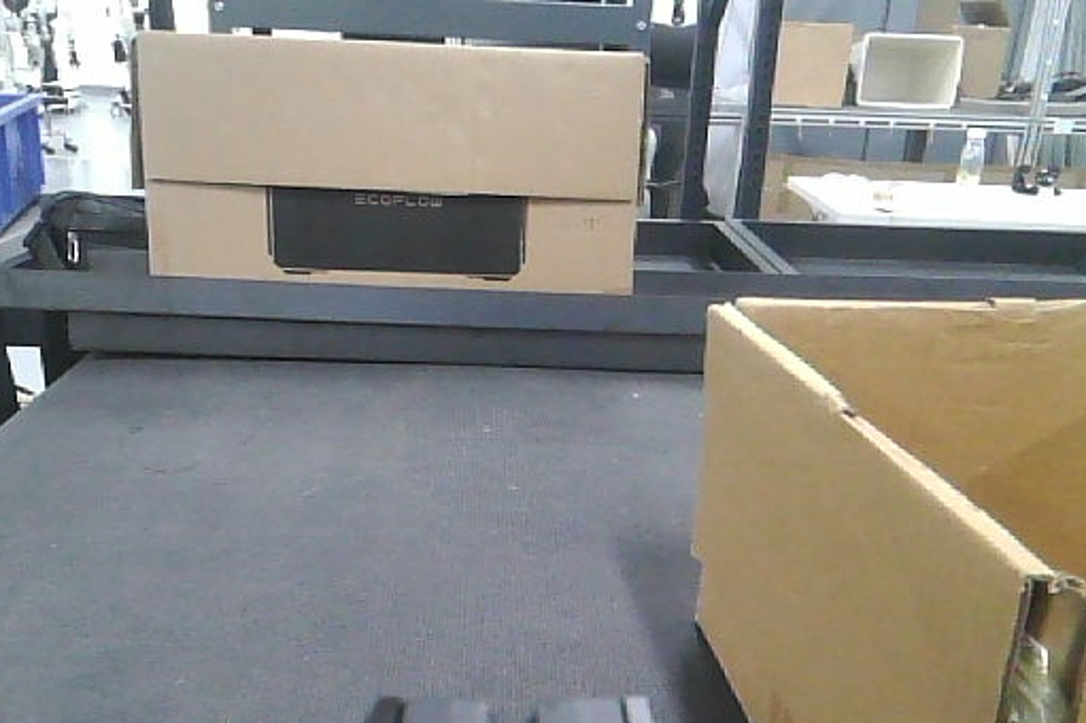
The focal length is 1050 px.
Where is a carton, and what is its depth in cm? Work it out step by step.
Pixel: (336, 160)
Endpoints: (143, 152), (638, 173)
Apparent size = √((638 - 143)² + (173 - 152)²) = 495 px
True size ≈ 44.8 cm
Depth = focal length · true size / apparent size = 1050 · 44.8 / 495 = 95.0 cm
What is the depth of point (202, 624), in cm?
59.2
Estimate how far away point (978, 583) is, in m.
0.293
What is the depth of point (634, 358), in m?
1.026
